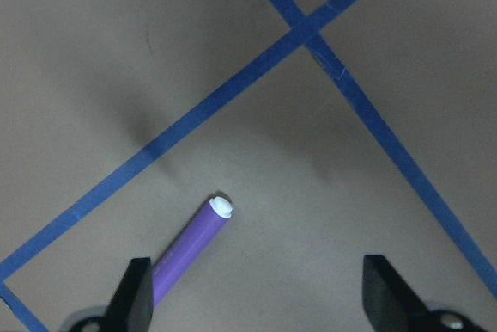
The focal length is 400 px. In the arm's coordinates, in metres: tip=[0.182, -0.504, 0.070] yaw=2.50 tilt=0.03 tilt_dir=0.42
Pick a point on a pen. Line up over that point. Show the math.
Pen: pixel (189, 242)
Where the gripper would land: (248, 207)
Gap right in the picture ~ -0.034 m
Gap up in the picture ~ -0.017 m
Picture right, in the arm's axes = (cos(yaw), sin(yaw)) = (cos(2.50), sin(2.50)) = (-0.801, 0.598)
Picture up, in the arm's axes = (-sin(yaw), cos(yaw)) = (-0.598, -0.801)
Move = gap right * picture right + gap up * picture up = -0.034 * (-0.801, 0.598) + (-0.017) * (-0.598, -0.801) = (0.037, -0.007) m
Target = tip + move = (0.182, -0.504) + (0.037, -0.007) = (0.219, -0.511) m
Length of the move = sqrt(0.037**2 + (-0.007)**2) = 0.038 m
Lined up before the move (within 0.02 m)? 0.038 >= 0.02, so no
